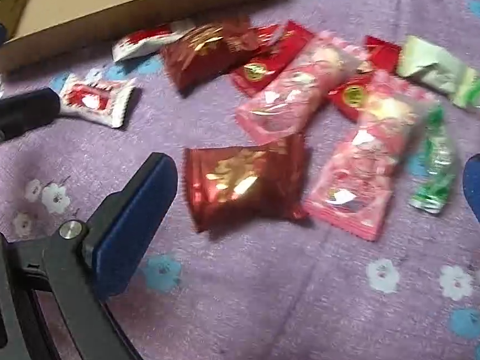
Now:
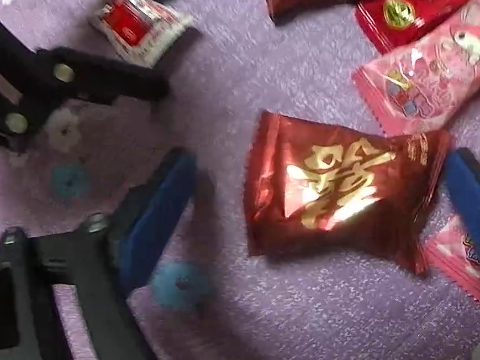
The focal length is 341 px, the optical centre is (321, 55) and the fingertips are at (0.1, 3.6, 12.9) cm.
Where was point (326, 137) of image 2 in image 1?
[225, 154]
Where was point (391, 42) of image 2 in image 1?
[255, 90]
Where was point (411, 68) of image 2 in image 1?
[267, 103]
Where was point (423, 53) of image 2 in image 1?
[273, 92]
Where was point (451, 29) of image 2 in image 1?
[289, 72]
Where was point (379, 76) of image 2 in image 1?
[249, 112]
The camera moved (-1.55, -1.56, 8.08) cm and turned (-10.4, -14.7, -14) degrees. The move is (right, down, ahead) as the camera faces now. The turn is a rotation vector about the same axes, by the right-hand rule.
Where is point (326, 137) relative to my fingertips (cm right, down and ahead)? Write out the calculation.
Same point in image 1: (225, 154)
Lens distortion: small
Corrected for the turn = (225, 154) rotated by (10.4, 14.7, 14) degrees = (304, 73)
Parallax in y = 73 − 137 = -64 px
Pixels from centre = 73 − 55 = 18 px
Depth = (focal length × move down − pixels from centre × move ahead) / parallax = (341 × (-1.56) − 18 × 8.08) / (-64) = (-531.96 − 145.44) / (-64) = -677.4 / (-64) = 10.6 cm
Right of the camera = (x − centre x) × depth / focal length = (326 − 321) × 10.6 / 341 = 0.2 cm
Down from the camera = (y − centre y) × depth / focal length = (137 − 55) × 10.6 / 341 = 2.5 cm
From the fingertips = (right, down, depth) − fingertips = (0.2, 2.5, 10.6) − (0.1, 3.6, 12.9) = (0.1, -1.1, -2.3) cm
Between the fingers? maybe
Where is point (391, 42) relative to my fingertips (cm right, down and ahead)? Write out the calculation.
Same point in image 1: (255, 90)
Lens distortion: too large to triangulate
Depth by eye ≈ 14.0 cm
Right of the camera = (x − centre x) × depth / focal length = (391 − 321) × 14.0 / 341 = 2.9 cm
Down from the camera = (y − centre y) × depth / focal length = (42 − 55) × 14.0 / 341 = -0.5 cm
From the fingertips = (right, down, depth) − fingertips = (2.9, -0.5, 14.0) − (0.1, 3.6, 12.9) = (2.8, -4.1, 1.1) cm
Between the fingers? no
